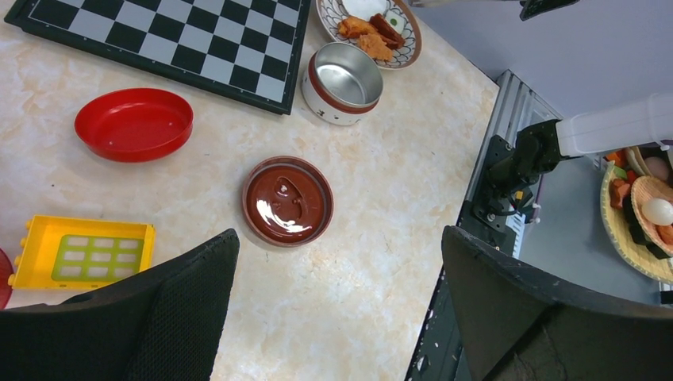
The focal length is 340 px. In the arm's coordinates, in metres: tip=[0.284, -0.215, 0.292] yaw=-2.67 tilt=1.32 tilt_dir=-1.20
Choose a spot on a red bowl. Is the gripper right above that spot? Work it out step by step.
Red bowl: at (134, 122)
Where the gripper would land: (249, 302)
Error right in the image ≈ -0.154 m
Error up in the image ≈ 0.186 m
Image right, in the arm's axes = (cos(yaw), sin(yaw)) = (cos(-2.67), sin(-2.67)) = (-0.891, -0.454)
Image up, in the arm's axes = (-sin(yaw), cos(yaw)) = (0.454, -0.891)
Move = error right × image right + error up × image up = -0.154 × (-0.891, -0.454) + 0.186 × (0.454, -0.891) = (0.222, -0.096) m
Goal = tip + move = (0.284, -0.215) + (0.222, -0.096) = (0.506, -0.311) m
Length of the move = √(0.222² + (-0.096)²) = 0.242 m
Lined up (within 0.02 m)? 0.242 ≥ 0.02, so no
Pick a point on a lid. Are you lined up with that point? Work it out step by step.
Lid: at (286, 192)
Where the gripper would land: (249, 302)
Error right in the image ≈ 0.029 m
Error up in the image ≈ 0.136 m
Image right, in the arm's axes = (cos(yaw), sin(yaw)) = (cos(-2.67), sin(-2.67)) = (-0.891, -0.454)
Image up, in the arm's axes = (-sin(yaw), cos(yaw)) = (0.454, -0.891)
Move = error right × image right + error up × image up = 0.029 × (-0.891, -0.454) + 0.136 × (0.454, -0.891) = (0.036, -0.134) m
Goal = tip + move = (0.284, -0.215) + (0.036, -0.134) = (0.320, -0.349) m
Length of the move = √(0.036² + (-0.134)²) = 0.139 m
Lined up (within 0.02 m)? 0.139 ≥ 0.02, so no
